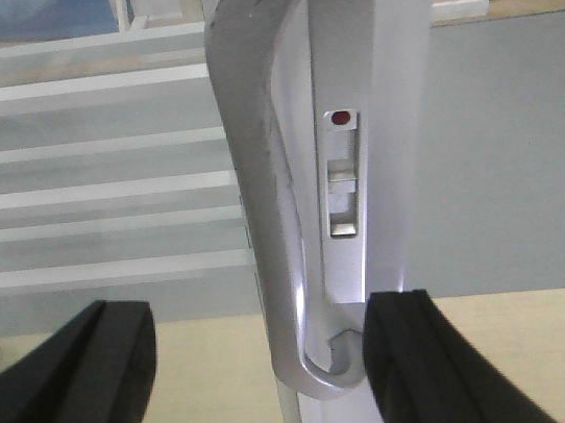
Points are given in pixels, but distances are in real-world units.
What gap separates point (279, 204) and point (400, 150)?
6.6cm

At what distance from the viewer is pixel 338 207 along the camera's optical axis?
0.873 feet

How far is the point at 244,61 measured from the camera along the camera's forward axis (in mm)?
184

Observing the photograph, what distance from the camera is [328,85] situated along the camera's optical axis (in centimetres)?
22.3

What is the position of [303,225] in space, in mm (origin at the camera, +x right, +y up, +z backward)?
(11, -7, -269)

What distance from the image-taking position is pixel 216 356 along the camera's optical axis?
3.322ft

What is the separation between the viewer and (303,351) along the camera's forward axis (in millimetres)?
307

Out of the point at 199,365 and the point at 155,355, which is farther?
the point at 199,365

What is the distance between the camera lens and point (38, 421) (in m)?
0.077

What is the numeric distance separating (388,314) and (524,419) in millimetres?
32

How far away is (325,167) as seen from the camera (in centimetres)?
25.0

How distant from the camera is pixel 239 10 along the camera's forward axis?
169 millimetres

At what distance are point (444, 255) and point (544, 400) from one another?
424mm

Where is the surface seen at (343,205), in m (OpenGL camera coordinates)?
(0.031, 0.003, -0.265)

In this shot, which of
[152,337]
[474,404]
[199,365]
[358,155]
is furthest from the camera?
[199,365]

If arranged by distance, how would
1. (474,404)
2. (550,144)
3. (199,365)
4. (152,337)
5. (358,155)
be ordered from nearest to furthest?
(474,404), (152,337), (358,155), (199,365), (550,144)

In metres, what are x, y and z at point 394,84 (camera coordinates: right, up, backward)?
(0.049, 0.056, -0.227)

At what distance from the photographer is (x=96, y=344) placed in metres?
0.097

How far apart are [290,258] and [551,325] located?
1.131 meters

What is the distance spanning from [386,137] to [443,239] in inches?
49.78

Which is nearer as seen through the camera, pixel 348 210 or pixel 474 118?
pixel 348 210

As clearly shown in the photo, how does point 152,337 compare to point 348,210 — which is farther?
point 348,210

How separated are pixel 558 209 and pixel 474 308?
44.6cm
